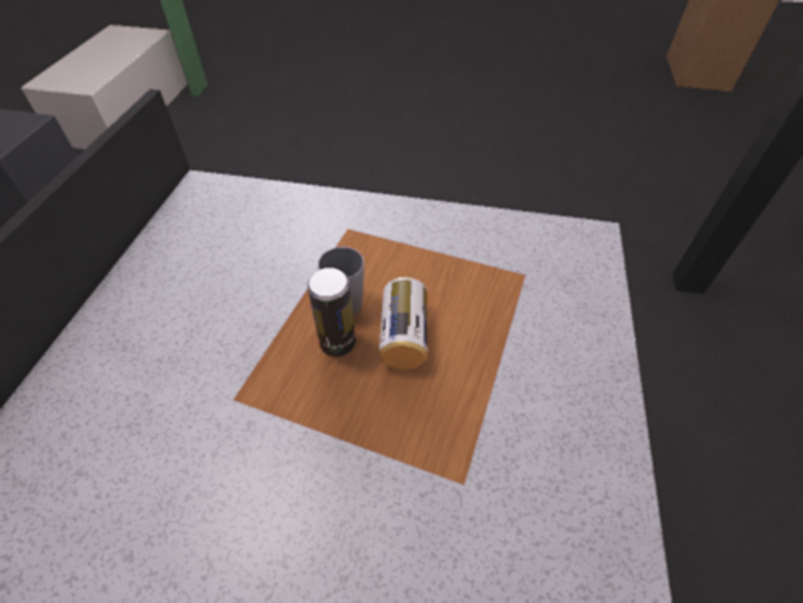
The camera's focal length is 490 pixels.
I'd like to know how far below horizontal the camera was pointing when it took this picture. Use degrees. approx. 50°
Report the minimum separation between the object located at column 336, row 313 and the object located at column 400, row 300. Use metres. approx. 0.04 metres
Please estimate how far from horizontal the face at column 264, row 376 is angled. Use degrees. approx. 0°
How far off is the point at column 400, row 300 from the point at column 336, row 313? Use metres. approx. 0.10 metres
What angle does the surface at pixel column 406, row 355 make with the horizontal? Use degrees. approx. 90°
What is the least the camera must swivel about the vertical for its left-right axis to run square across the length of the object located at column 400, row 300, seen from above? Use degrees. approx. 2°
